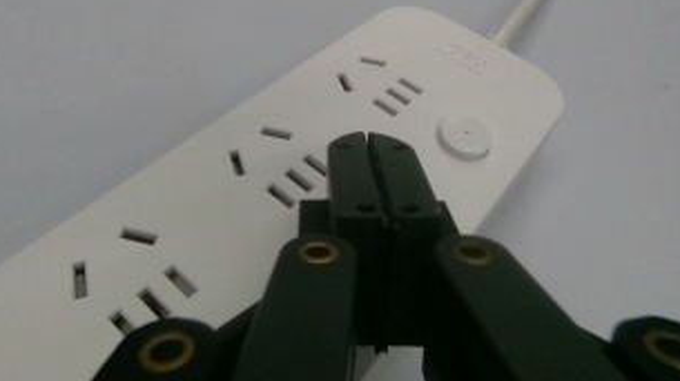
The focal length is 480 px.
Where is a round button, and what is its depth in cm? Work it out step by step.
Position in the image: (462, 132)
Edges: (438, 138), (489, 138)
Span in the image = 489 - 438 = 51 px
Actual span ≈ 1.4 cm
Distance = focal length × actual span / span in the image = 480 × 1.4 / 51 = 13.2 cm
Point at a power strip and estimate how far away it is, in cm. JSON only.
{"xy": [163, 252], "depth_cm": 10.0}
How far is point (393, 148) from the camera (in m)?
0.097
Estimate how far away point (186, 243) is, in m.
0.102
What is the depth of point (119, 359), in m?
0.057
